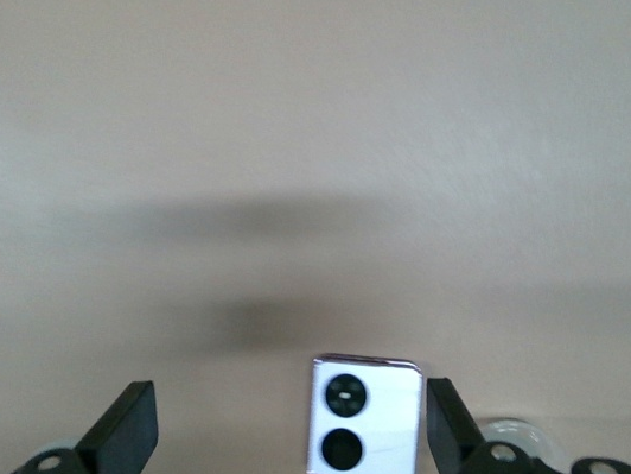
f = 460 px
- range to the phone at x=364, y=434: 32 centimetres
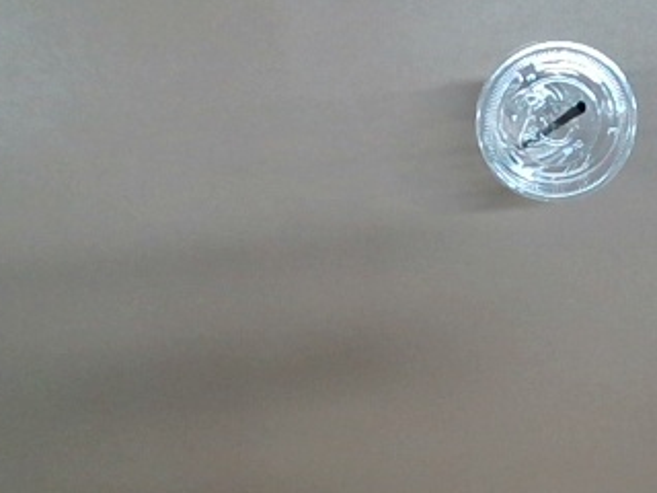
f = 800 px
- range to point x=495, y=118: 48 centimetres
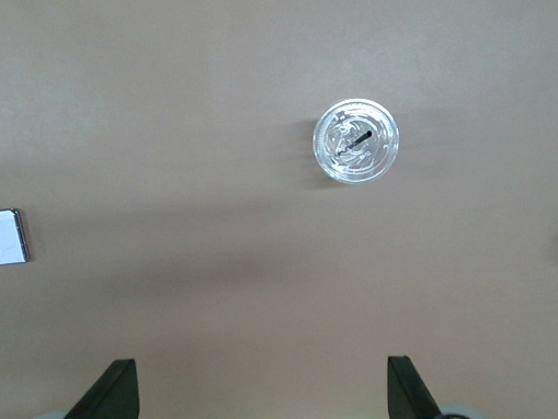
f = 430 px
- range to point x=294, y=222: 65 centimetres
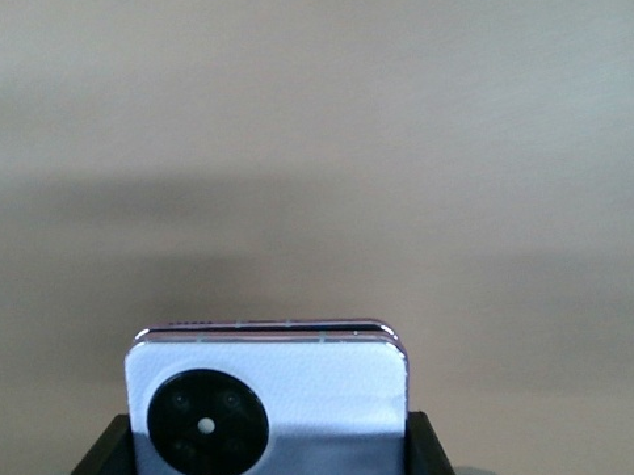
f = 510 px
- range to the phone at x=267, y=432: 12 centimetres
